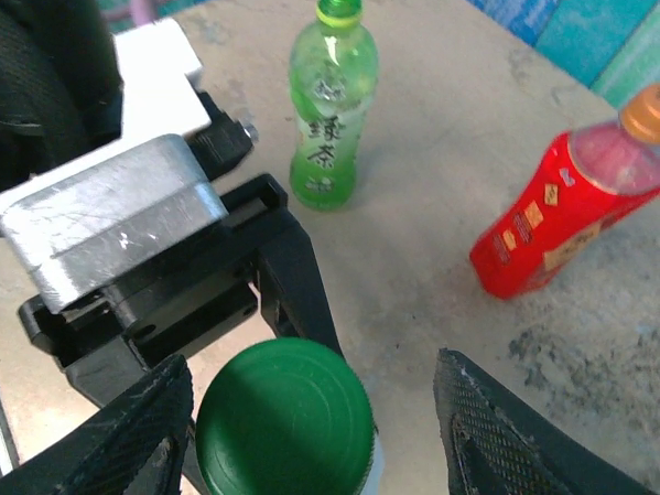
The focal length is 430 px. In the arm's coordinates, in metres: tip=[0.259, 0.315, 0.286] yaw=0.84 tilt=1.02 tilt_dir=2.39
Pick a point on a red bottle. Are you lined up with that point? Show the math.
Red bottle: at (555, 214)
Going straight down, the gripper lands at: (314, 375)
Gap right in the picture ≈ 0.165 m
Gap up in the picture ≈ 0.134 m
Picture right, in the arm's axes = (cos(yaw), sin(yaw)) = (cos(0.84), sin(0.84)) = (0.667, 0.745)
Picture up, in the arm's axes = (-sin(yaw), cos(yaw)) = (-0.745, 0.667)
Move = gap right · picture right + gap up · picture up = 0.165 · (0.667, 0.745) + 0.134 · (-0.745, 0.667) = (0.010, 0.212) m
Target = tip + move = (0.259, 0.315) + (0.010, 0.212) = (0.269, 0.527) m
Distance to move = √(0.010² + 0.212²) = 0.212 m
Lined up (within 0.02 m)? 0.212 ≥ 0.02, so no
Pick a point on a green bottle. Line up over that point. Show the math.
Green bottle: at (330, 120)
Going straight down, the gripper lands at: (314, 375)
Gap right in the picture ≈ 0.015 m
Gap up in the picture ≈ 0.215 m
Picture right, in the arm's axes = (cos(yaw), sin(yaw)) = (cos(0.84), sin(0.84)) = (0.667, 0.745)
Picture up, in the arm's axes = (-sin(yaw), cos(yaw)) = (-0.745, 0.667)
Move = gap right · picture right + gap up · picture up = 0.015 · (0.667, 0.745) + 0.215 · (-0.745, 0.667) = (-0.150, 0.155) m
Target = tip + move = (0.259, 0.315) + (-0.150, 0.155) = (0.109, 0.470) m
Distance to move = √((-0.150)² + 0.155²) = 0.216 m
Lined up before moving (within 0.02 m)? 0.216 ≥ 0.02, so no
